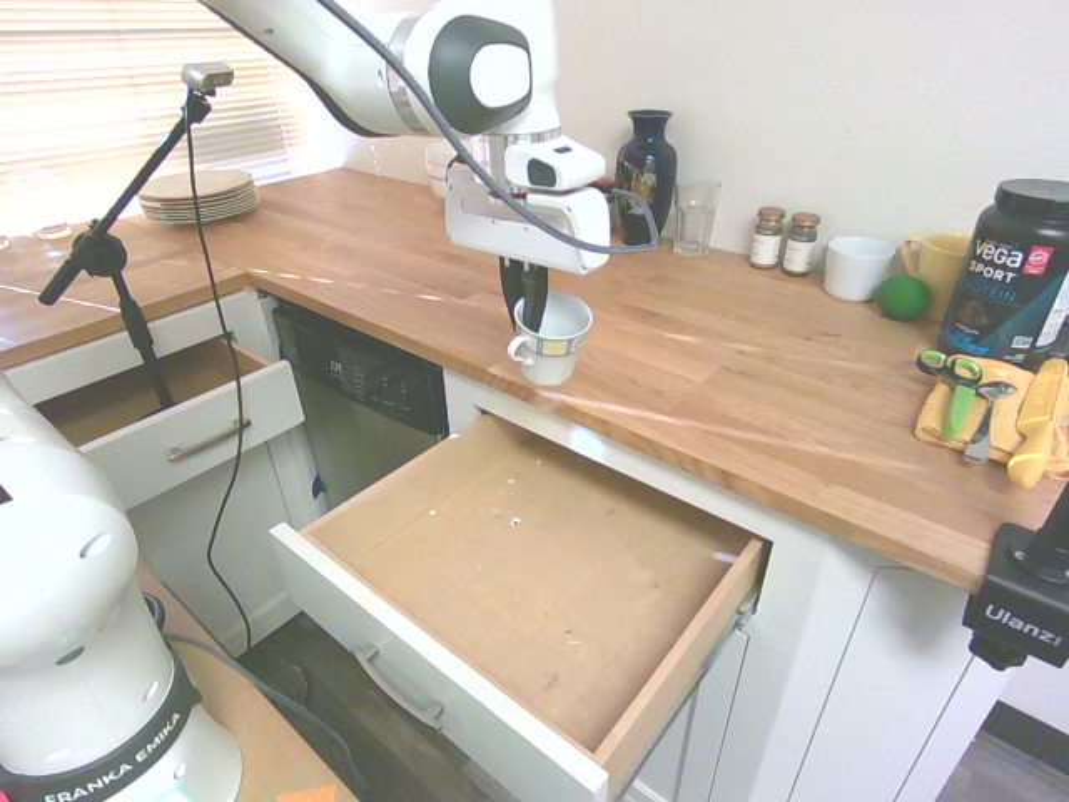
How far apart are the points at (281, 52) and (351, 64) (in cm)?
5.5
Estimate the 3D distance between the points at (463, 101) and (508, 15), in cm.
9.3
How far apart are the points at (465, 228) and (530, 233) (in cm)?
9.5
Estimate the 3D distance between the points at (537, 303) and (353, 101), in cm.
26.0
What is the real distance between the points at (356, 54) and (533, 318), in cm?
29.7
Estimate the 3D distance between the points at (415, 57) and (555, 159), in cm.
14.9
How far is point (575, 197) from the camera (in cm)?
58.8
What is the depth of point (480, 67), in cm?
50.0
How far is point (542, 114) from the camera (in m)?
0.590
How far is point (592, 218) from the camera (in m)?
0.598
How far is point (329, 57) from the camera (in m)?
0.537
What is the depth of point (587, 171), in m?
0.589
